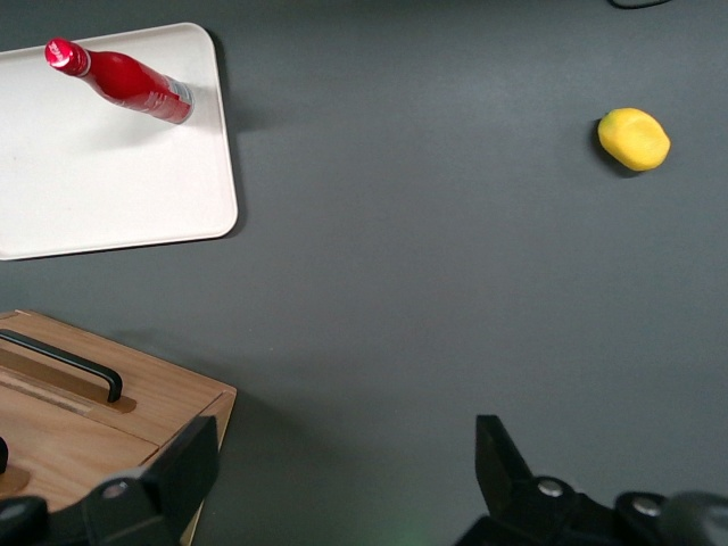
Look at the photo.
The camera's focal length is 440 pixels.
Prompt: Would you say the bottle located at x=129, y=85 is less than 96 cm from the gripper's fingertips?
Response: Yep

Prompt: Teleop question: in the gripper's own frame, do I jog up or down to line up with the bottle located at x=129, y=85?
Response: Up

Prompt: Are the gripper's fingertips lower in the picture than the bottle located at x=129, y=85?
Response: Yep

